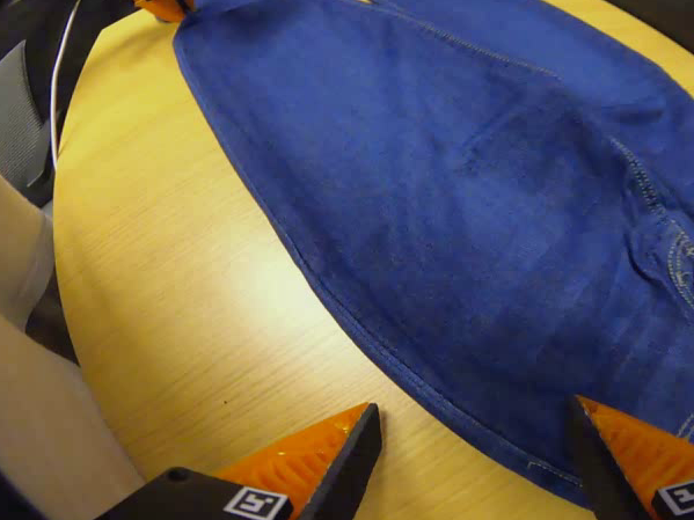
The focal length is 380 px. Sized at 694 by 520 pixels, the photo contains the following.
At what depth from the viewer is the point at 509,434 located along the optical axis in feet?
0.462

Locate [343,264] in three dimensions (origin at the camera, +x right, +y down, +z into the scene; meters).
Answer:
(-0.002, 0.003, 0.194)

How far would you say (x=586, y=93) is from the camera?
225mm

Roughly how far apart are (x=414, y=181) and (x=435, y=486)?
0.182 meters

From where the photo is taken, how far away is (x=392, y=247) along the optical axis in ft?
0.636

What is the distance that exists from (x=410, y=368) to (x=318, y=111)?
7.68 inches

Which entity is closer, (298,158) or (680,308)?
(680,308)

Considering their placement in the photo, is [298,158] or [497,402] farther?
[298,158]

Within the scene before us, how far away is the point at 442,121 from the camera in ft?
0.732

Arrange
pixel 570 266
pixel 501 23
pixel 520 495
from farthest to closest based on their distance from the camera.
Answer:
pixel 501 23 → pixel 570 266 → pixel 520 495

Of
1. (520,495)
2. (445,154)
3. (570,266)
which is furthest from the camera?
(445,154)

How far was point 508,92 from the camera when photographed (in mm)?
232

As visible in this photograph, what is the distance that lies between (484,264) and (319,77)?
0.673 ft

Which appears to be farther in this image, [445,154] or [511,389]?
[445,154]

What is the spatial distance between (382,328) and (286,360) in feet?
0.174

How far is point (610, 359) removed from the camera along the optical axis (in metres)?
0.146

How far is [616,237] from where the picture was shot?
0.175m

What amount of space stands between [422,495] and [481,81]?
0.303m

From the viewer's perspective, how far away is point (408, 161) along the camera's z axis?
21.2cm

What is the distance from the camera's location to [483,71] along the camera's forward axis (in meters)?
0.246

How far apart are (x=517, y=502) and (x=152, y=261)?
25.3 centimetres

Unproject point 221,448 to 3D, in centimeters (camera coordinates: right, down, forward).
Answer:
(-7.5, 10.8, 16.7)

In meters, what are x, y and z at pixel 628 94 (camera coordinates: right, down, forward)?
(0.223, -0.165, 0.220)
